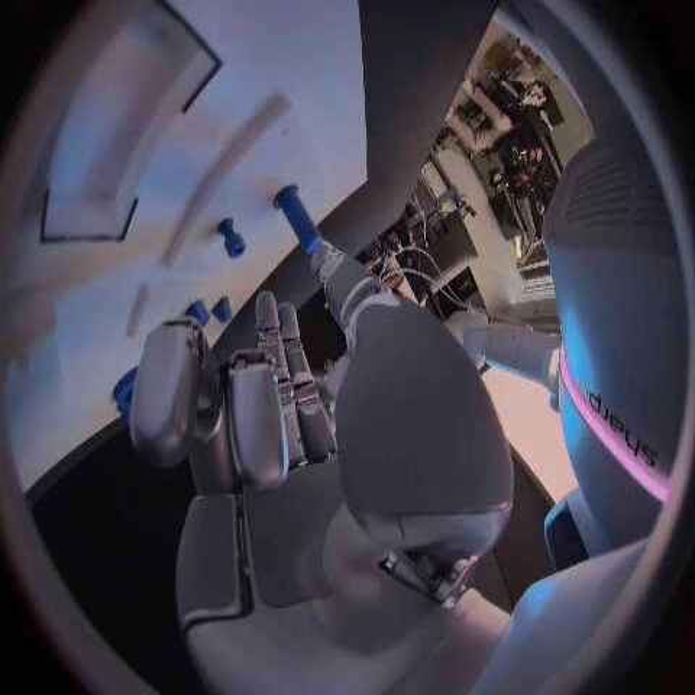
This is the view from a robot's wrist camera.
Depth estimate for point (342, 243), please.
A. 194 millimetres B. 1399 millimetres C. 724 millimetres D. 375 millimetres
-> D
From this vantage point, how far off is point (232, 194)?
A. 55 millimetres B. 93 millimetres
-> B
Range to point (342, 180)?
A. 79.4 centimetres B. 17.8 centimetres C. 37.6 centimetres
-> B
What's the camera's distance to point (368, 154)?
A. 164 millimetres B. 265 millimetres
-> A
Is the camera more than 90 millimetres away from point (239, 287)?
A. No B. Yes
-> B
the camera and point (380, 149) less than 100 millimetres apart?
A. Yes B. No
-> B
